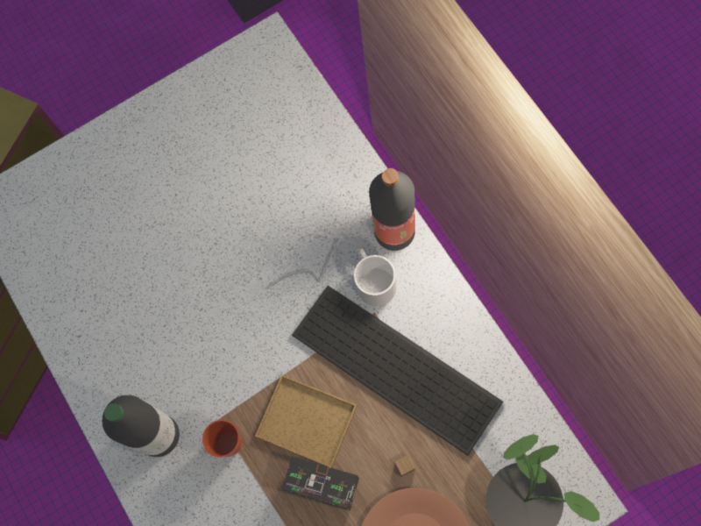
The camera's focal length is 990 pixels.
Q: What is the depth value of the mug at pixel <375, 279> (cm)? Leave out the unit.
A: 208
Q: I need to know: is the block at pixel <405, 465> over 400 centimetres from the camera?
A: no
Q: Can you estimate how far point <470, 107> is from the bottle at pixel <392, 209> (cm)? Leave out the unit.
A: 39
Q: how far apart point <534, 491> and the mug at pixel <375, 279>
In cm, please. Leave out the unit.
A: 55
Q: What depth does the camera see point <395, 211> at (cm)? Leave out the unit.
A: 187
Q: Tell me which of the bottle at pixel <392, 209> and point <426, 204> sits nearer to the lens.
A: bottle at pixel <392, 209>
Q: How much distance separates the camera from point <341, 347> (cm)? Leave out the unit.
A: 202
